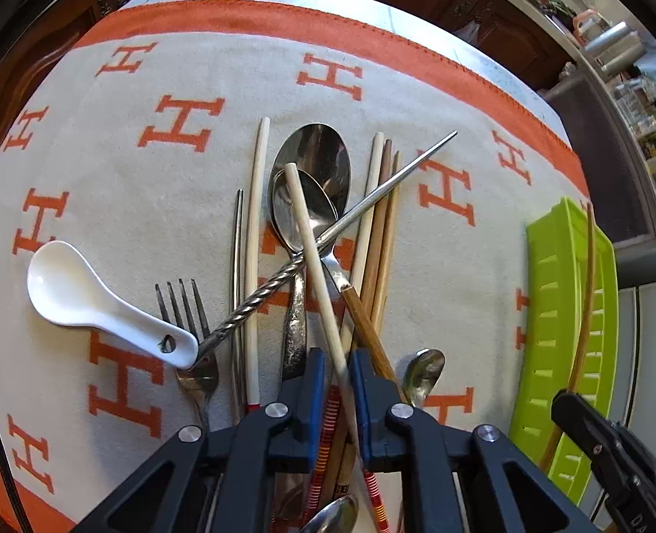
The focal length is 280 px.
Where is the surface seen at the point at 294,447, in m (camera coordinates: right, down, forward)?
(-0.009, 0.047, 0.062)

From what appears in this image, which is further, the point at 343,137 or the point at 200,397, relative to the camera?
the point at 343,137

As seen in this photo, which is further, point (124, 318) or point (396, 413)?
point (124, 318)

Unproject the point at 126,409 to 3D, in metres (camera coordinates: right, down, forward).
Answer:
(-0.100, 0.067, 0.098)

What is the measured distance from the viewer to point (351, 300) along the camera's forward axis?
0.426ft

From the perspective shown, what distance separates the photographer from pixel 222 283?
12.4cm

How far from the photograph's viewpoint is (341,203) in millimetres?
138

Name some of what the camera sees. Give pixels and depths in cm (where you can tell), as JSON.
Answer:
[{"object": "white ceramic spoon", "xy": [74, 292]}, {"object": "fork", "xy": [189, 324]}, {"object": "twisted metal chopstick", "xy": [380, 191], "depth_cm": 14.7}, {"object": "cream chopstick", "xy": [307, 251], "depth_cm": 12.0}, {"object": "orange-and-cream cloth", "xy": [152, 182], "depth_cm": 12.5}]

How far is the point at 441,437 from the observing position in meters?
0.058

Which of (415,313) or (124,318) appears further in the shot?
(415,313)

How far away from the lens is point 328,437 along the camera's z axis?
11.6cm

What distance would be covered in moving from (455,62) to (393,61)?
98mm

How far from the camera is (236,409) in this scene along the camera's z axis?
0.112 m

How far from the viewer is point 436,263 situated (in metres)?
0.156

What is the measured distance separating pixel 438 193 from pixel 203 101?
0.530 ft

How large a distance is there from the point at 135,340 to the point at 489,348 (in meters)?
0.194

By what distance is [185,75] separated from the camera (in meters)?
0.143

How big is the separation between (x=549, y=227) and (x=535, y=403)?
0.129 meters
